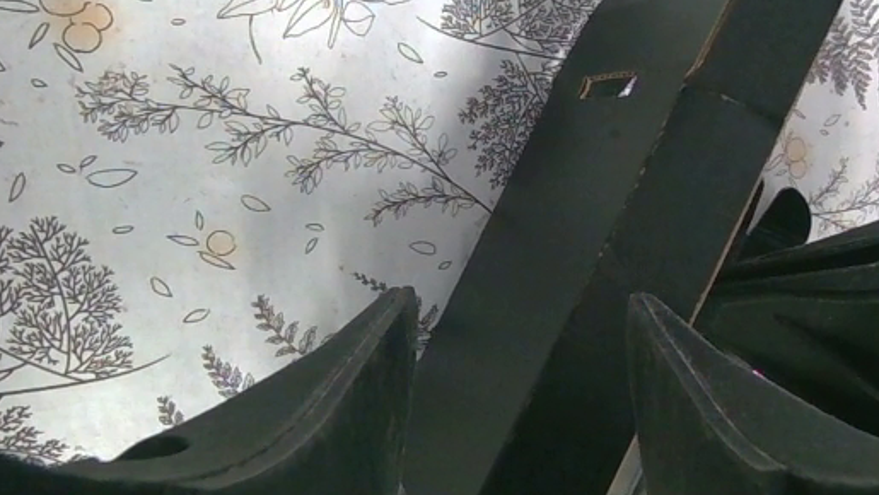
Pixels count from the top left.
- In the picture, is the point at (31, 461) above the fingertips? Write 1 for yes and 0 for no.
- 0.
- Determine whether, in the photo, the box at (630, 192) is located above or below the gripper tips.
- Above.
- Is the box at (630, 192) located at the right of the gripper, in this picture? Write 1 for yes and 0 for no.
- 1
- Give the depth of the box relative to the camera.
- 16 cm.
